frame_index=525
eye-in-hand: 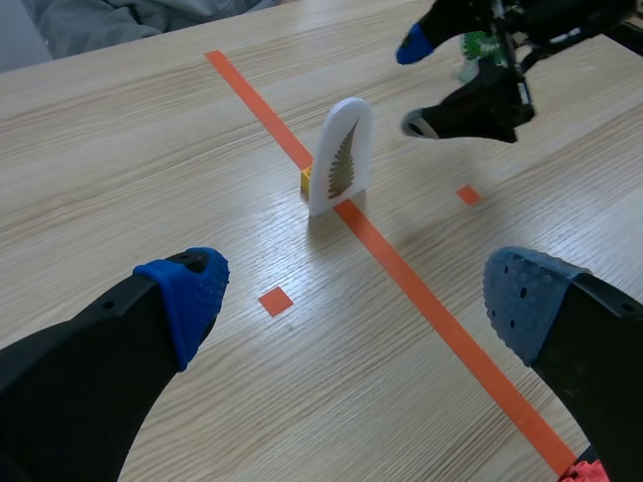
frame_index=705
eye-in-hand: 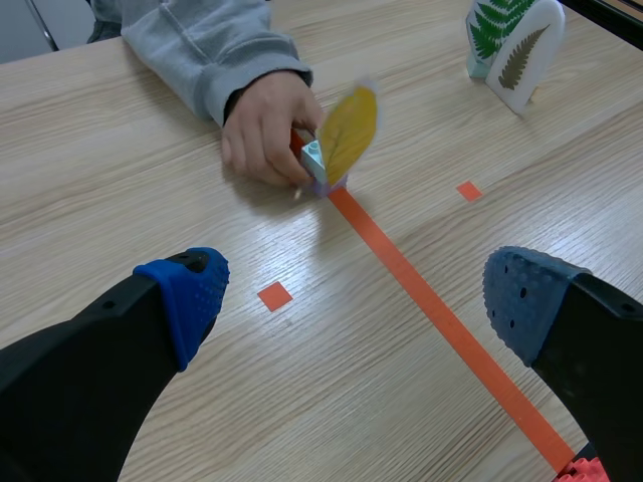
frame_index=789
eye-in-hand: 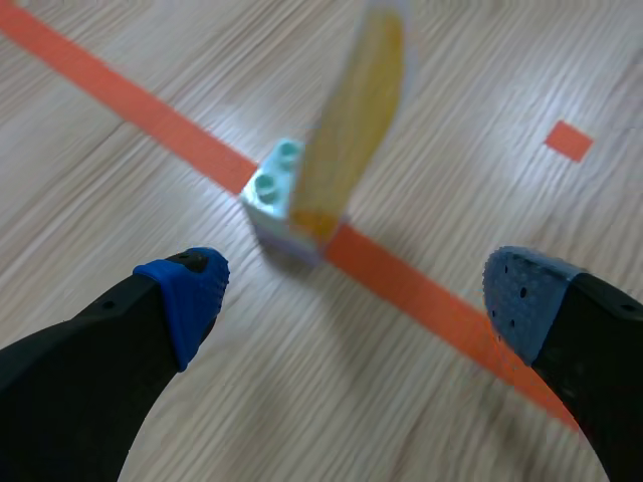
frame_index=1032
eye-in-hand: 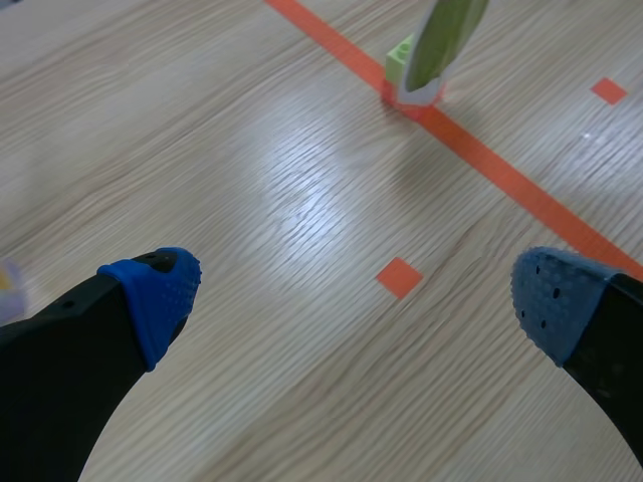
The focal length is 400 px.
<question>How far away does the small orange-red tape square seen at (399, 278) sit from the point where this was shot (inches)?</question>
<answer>9.0</answer>
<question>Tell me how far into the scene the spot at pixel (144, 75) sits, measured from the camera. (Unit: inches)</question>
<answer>11.7</answer>
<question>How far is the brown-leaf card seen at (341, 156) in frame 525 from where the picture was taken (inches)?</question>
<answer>12.2</answer>
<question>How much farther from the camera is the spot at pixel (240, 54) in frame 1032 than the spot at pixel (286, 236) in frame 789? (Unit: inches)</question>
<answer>5.5</answer>
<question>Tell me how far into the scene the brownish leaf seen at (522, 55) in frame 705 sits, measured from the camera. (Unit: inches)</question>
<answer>16.3</answer>
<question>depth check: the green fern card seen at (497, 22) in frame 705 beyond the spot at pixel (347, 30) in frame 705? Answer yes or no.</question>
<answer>No.</answer>
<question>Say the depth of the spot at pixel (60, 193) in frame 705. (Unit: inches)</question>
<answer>13.4</answer>
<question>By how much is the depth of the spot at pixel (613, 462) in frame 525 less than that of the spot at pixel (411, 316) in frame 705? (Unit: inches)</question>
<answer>8.9</answer>
